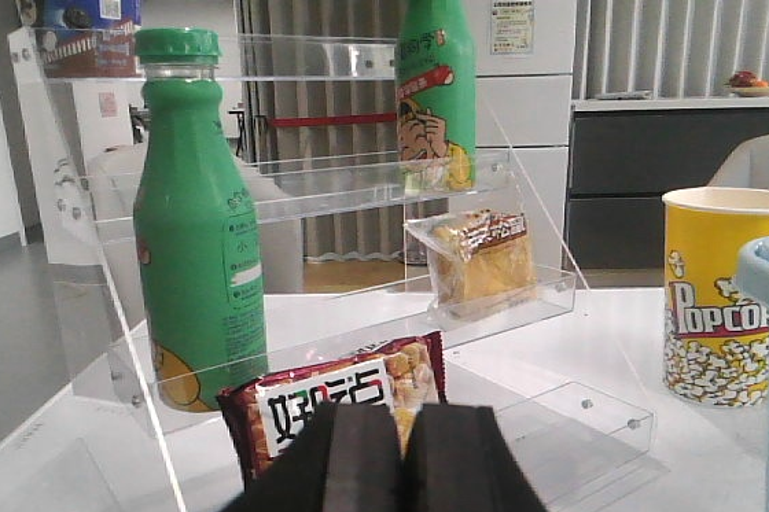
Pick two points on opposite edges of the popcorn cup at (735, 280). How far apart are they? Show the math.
Actual size ≈ 19.6 cm
Edges: (727, 405), (742, 188)
Size in the image = √((742 - 727)² + (405 - 188)²) = 218 px
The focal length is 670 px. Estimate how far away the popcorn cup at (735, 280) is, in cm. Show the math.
Depth = focal length · actual size / size in the image = 670 · 19.6 / 218 = 60.2 cm
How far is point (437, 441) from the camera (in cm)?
10.0
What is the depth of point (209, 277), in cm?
36.1
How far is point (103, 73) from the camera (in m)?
0.45
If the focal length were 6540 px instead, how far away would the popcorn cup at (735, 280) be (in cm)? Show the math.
Depth = focal length · actual size / size in the image = 6540 · 19.6 / 218 = 588.0 cm
